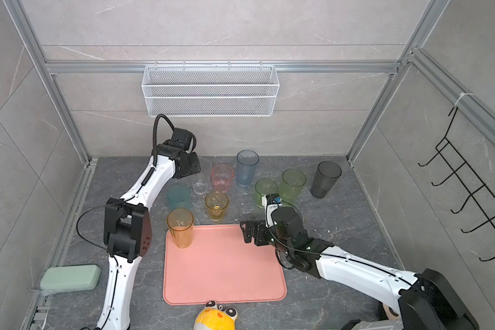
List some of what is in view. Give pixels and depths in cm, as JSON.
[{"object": "clear glass", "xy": [200, 188], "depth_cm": 109.4}, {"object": "pink plastic tray", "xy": [218, 260], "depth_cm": 92.7}, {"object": "blue tall glass", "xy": [247, 162], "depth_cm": 103.4}, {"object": "dark grey glass", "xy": [328, 172], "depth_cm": 100.5}, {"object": "white wire mesh basket", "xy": [164, 96], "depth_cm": 95.8}, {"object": "yellow plush toy red dress", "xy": [214, 326], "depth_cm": 73.0}]
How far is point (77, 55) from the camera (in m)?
0.919
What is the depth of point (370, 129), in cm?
113.4
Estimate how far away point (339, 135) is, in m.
1.203
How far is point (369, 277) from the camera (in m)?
0.508
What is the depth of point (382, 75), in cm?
99.1
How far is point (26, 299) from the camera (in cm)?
88.4
